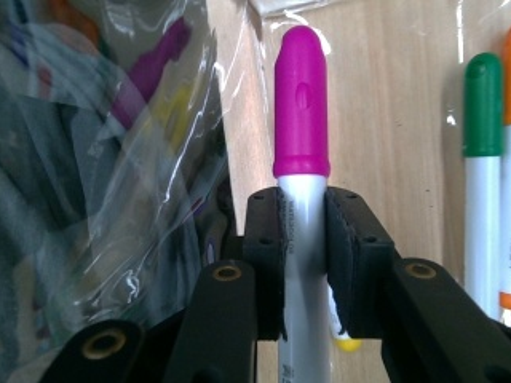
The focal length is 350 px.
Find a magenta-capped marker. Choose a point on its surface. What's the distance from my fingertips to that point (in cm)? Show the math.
Where the fingertips would meet: at (299, 211), depth ≈ 11.2 cm
Magenta-capped marker: at (302, 158), depth ≈ 11.0 cm
Ahead = object depth − fingertip depth = 11.0 − 11.2 = -0.2 cm
Right of the fingertips ≈ 0.1 cm
Down from the fingertips ≈ -1.7 cm
Distance = √(ahead² + right² + down²) = √((-0.2)² + 0.1² + (-1.7)²) = 1.7 cm
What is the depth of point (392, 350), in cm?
7.1
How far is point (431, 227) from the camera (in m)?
0.181
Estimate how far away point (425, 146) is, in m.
0.178
